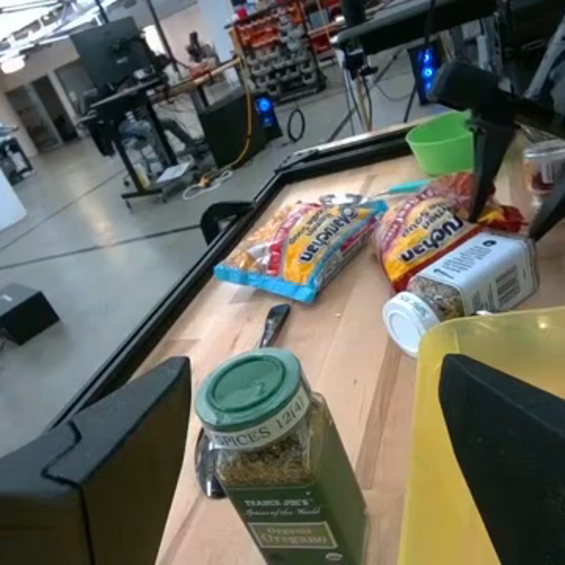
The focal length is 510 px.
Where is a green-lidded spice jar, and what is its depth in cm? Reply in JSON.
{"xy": [284, 468], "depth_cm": 19.9}
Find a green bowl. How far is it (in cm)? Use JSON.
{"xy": [451, 149], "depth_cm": 56.5}
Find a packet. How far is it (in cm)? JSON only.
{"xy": [287, 258], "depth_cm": 46.5}
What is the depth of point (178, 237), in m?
3.703
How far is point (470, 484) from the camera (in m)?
0.094
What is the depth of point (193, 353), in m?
0.446
